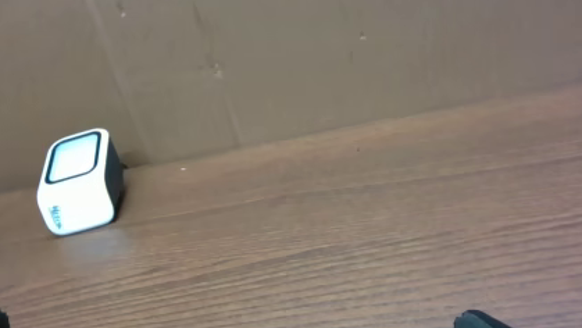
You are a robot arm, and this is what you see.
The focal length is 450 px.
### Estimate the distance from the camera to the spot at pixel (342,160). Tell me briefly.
Around 553 millimeters.

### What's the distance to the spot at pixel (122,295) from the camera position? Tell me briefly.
That's 410 millimeters.

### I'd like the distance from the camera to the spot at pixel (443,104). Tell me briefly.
616 millimeters.

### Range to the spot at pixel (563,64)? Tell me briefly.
About 583 millimeters from the camera.

